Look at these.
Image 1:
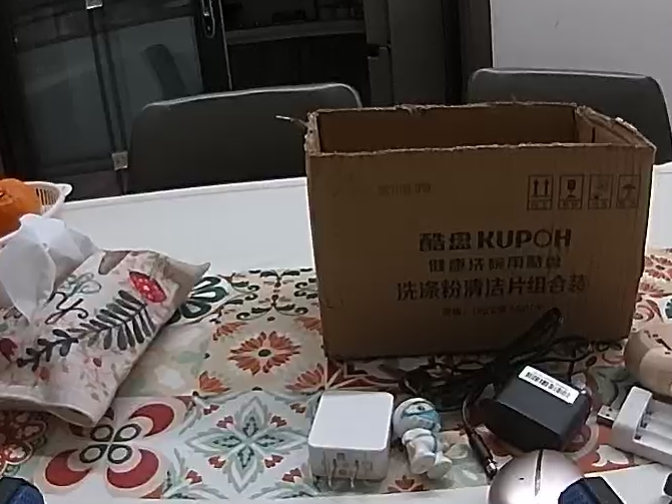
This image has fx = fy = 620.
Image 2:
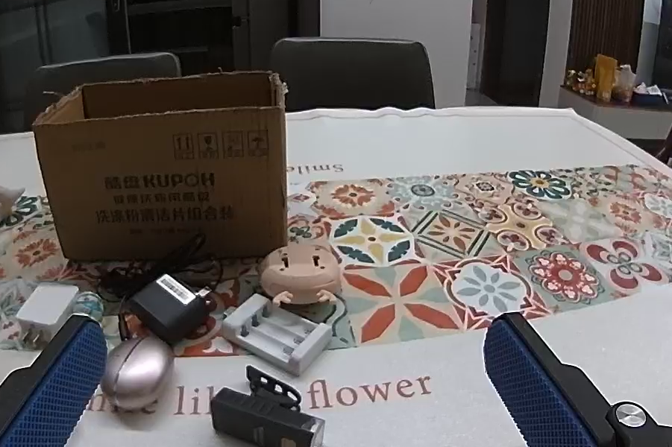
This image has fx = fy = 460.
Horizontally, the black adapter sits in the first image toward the right.
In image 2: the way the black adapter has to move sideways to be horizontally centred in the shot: right.
